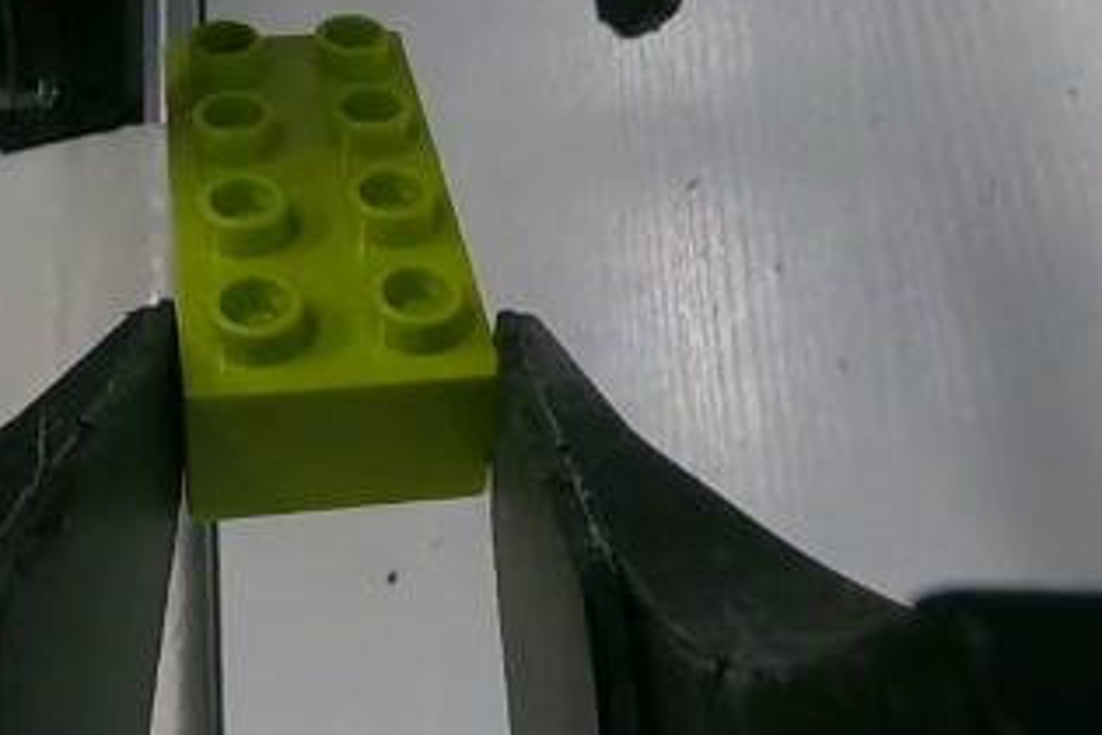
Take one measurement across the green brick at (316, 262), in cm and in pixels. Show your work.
Physical size ~ 3.0 cm
Opposite edges: (175, 272), (464, 253)
Size in pixels = sqrt((464 - 175)**2 + (272 - 253)**2) = 290 px
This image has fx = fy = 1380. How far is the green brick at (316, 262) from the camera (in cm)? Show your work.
Distance = focal length * physical size / size in pixels = 1380 * 3.0 / 290 = 14.3 cm
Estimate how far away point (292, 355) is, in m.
0.13
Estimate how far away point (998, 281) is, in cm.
33.8
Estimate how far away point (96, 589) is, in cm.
10.0
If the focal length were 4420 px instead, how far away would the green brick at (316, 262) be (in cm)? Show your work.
Distance = focal length * physical size / size in pixels = 4420 * 3.0 / 290 = 45.7 cm
